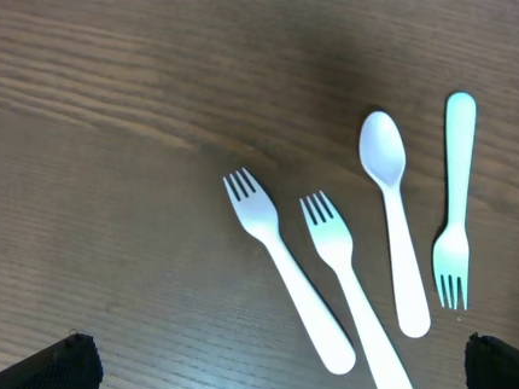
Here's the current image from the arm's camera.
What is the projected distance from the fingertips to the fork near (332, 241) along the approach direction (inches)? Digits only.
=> 6.7
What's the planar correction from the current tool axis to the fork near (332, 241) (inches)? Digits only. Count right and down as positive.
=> 1.6, 2.5
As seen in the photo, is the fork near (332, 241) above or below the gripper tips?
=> above
